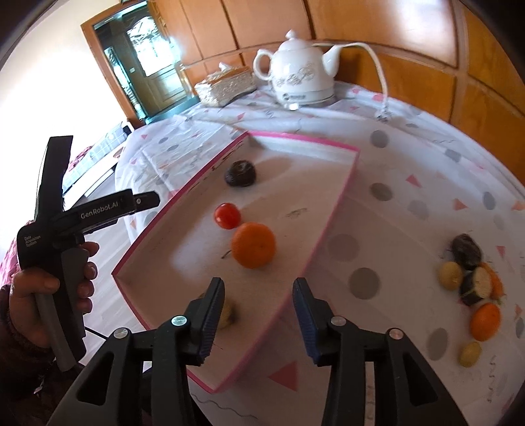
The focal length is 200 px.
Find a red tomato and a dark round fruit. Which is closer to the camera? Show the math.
Red tomato: pixel (226, 215), depth ≈ 20.8 cm
Dark round fruit: pixel (240, 173), depth ≈ 24.2 cm
Comparison: 20.8 < 24.2
Closer to the camera: red tomato
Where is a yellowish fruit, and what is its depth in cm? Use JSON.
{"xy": [227, 312], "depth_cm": 15.7}
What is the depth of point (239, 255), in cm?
16.7
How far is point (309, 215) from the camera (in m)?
0.208
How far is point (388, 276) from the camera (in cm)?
15.3
